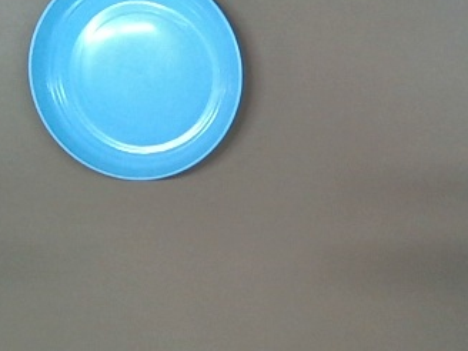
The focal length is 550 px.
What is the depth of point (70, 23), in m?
0.52
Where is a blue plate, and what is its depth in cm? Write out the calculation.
Pixel: (136, 69)
Edge pixels: (29, 72), (243, 72)
Size in pixels = 243 - 29 = 214 px
Actual size ≈ 20.1 cm
Distance from the camera = focal length × actual size / size in pixels = 550 × 20.1 / 214 = 51.7 cm
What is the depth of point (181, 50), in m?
0.53
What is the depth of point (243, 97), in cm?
54.0
